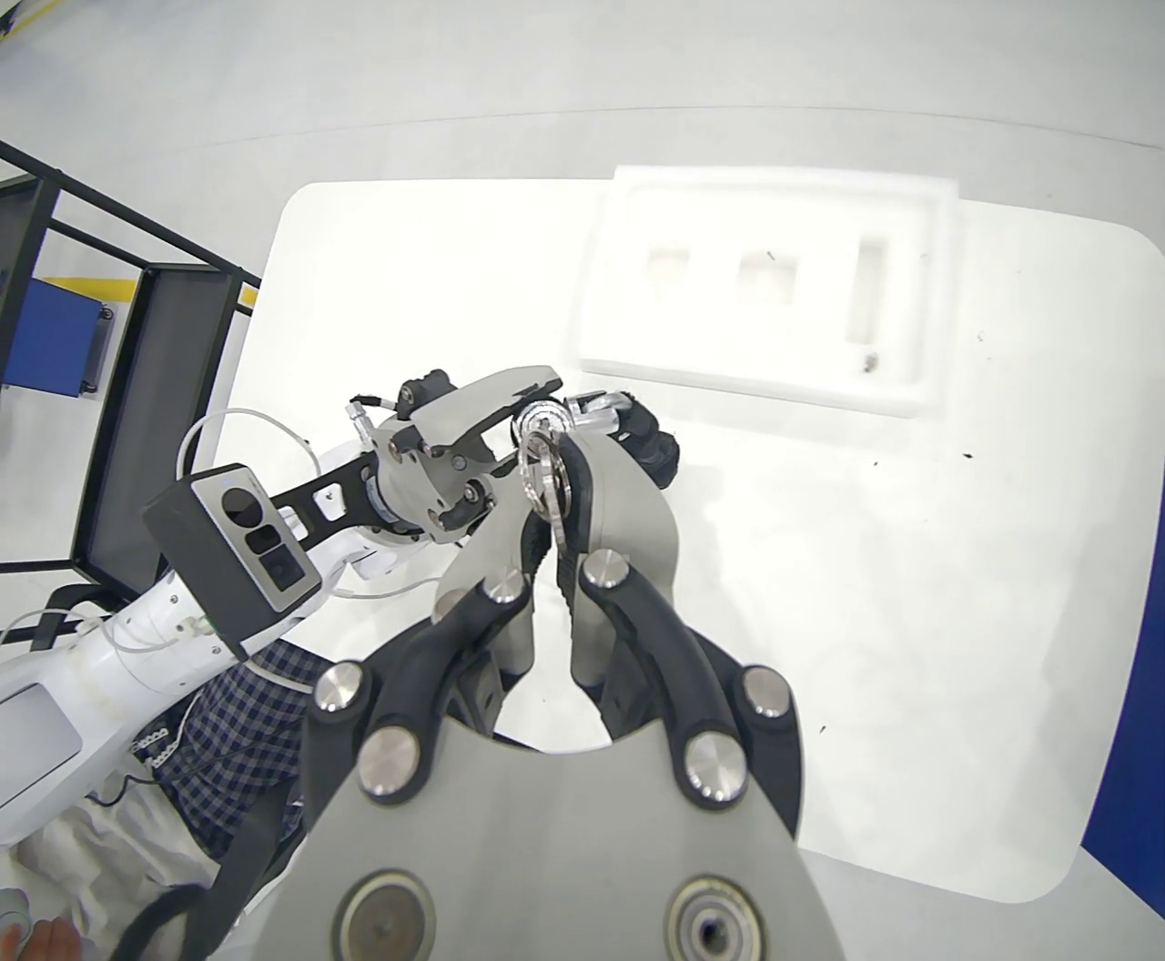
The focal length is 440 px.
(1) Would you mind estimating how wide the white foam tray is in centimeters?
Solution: 21.3
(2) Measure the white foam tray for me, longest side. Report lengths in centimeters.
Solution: 31.6
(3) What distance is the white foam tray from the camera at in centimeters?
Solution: 38.5
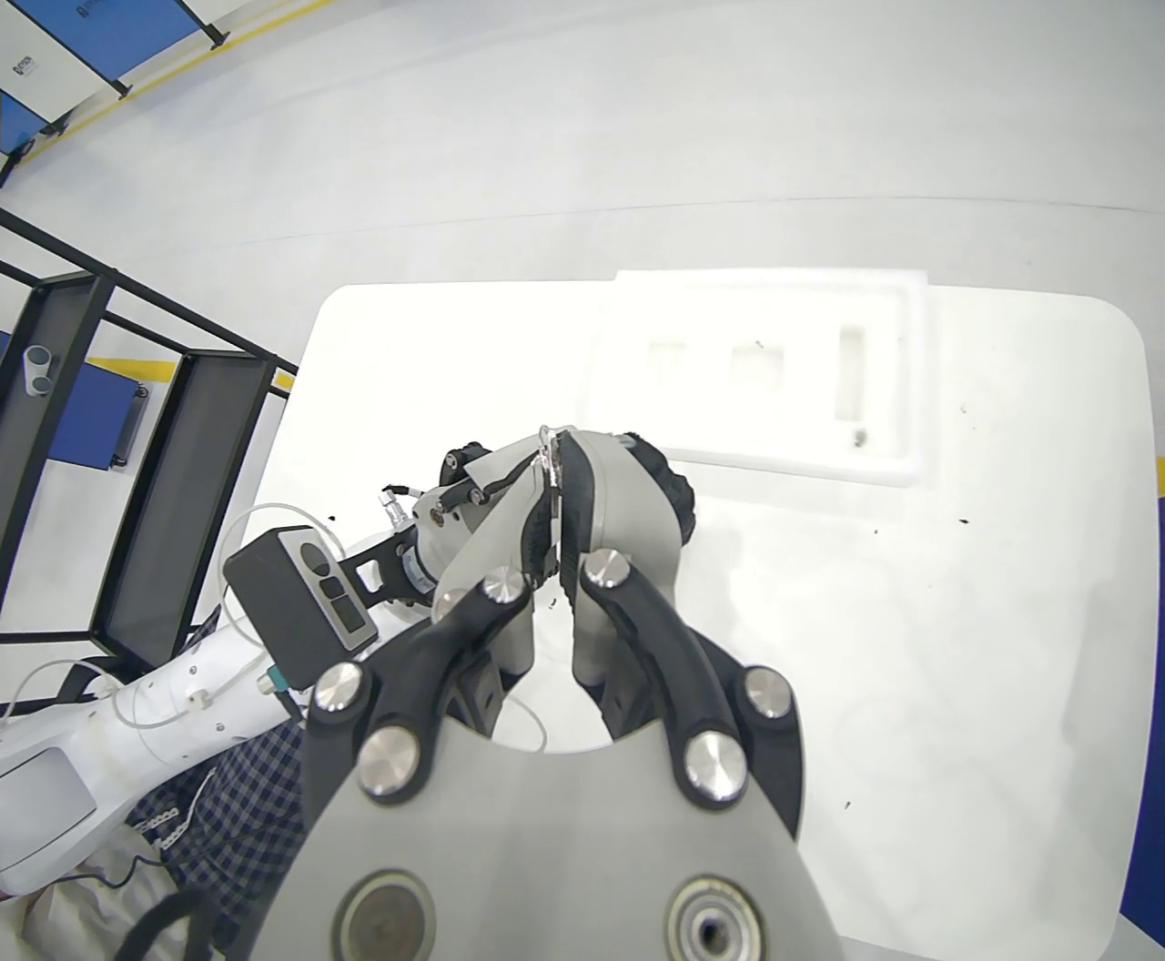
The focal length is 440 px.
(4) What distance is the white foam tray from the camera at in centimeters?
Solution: 39.0
